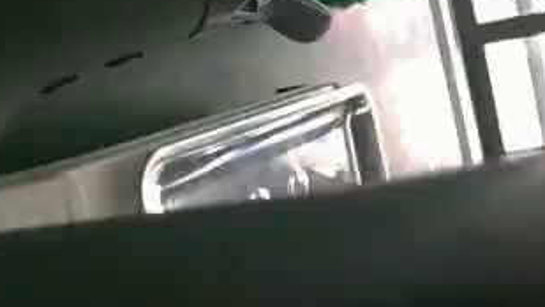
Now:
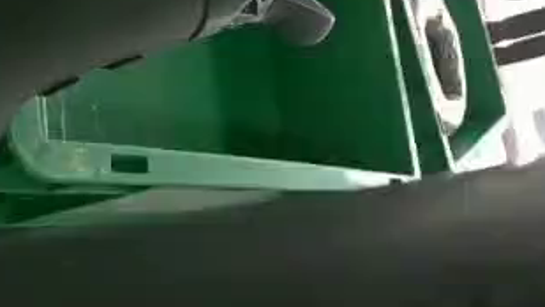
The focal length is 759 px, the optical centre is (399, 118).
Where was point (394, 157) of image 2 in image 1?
out of view
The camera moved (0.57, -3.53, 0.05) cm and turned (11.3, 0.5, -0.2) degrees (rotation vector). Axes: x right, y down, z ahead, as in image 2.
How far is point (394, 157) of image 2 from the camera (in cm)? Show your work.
Match in image 1: out of view, so can't triangulate
Depth by eye ≈ 57.8 cm
